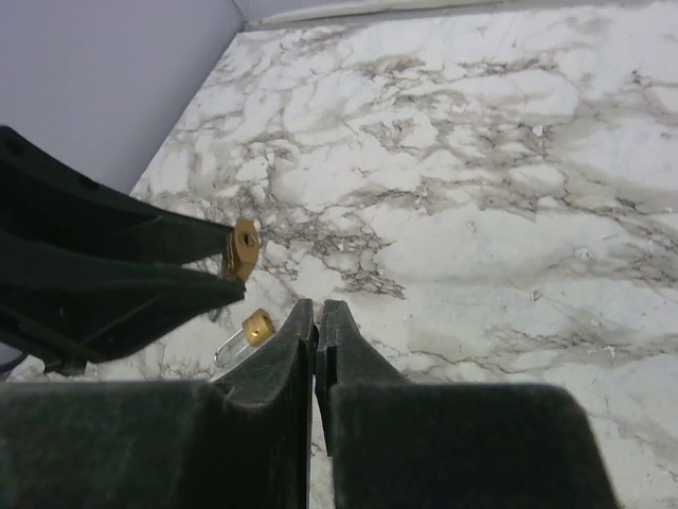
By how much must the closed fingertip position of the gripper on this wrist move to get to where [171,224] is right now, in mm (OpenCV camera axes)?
(-80, -35, 63)

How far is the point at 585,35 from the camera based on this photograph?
0.38 m

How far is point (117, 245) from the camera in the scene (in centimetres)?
21.6

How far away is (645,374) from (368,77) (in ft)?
1.36

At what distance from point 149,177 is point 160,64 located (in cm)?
19.4

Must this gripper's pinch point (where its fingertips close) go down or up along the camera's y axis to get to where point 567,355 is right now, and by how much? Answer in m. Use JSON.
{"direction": "down", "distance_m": 0.048}

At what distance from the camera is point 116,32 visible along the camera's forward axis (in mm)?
634

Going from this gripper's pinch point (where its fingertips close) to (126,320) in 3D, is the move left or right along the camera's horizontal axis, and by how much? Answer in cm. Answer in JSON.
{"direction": "left", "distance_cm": 10.1}

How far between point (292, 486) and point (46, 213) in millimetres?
189

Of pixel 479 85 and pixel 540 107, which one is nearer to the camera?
pixel 540 107

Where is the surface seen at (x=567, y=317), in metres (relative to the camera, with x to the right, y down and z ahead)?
(0.156, 0.042, 0.286)

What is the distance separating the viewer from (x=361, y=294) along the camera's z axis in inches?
14.89

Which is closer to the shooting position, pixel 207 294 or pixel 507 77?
pixel 207 294

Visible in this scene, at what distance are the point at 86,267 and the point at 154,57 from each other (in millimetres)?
636

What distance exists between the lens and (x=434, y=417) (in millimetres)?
33

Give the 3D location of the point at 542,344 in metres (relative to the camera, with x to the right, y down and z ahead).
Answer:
(0.139, 0.060, 0.286)

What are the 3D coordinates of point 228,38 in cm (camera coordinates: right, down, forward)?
(-20.8, -40.1, 76.3)

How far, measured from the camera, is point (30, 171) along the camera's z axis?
0.18 meters

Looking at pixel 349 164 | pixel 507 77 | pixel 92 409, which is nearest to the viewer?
pixel 92 409

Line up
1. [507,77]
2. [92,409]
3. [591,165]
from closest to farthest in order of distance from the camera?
1. [92,409]
2. [591,165]
3. [507,77]

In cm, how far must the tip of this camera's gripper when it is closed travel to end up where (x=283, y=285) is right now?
28.6

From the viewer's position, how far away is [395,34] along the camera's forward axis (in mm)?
517

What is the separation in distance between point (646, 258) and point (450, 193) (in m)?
0.16

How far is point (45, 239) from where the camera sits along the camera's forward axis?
20.1cm

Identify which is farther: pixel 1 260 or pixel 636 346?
pixel 636 346

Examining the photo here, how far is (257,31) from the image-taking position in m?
0.72

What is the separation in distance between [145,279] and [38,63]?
586 millimetres
